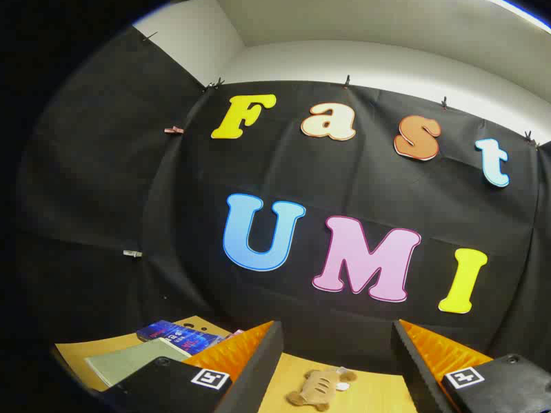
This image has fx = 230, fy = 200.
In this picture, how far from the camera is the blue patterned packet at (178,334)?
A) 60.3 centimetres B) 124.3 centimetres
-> A) 60.3 centimetres
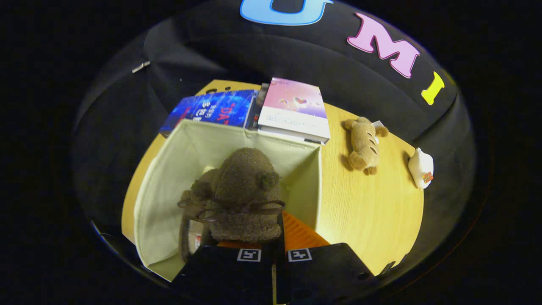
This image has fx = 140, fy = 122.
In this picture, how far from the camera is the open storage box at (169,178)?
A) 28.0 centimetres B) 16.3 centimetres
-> B) 16.3 centimetres
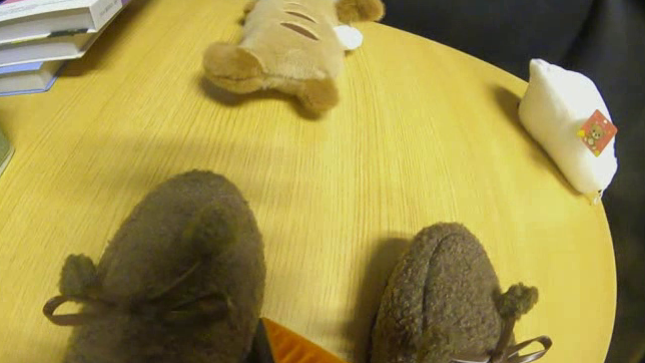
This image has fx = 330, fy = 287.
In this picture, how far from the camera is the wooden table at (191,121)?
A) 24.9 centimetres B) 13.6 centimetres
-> A) 24.9 centimetres
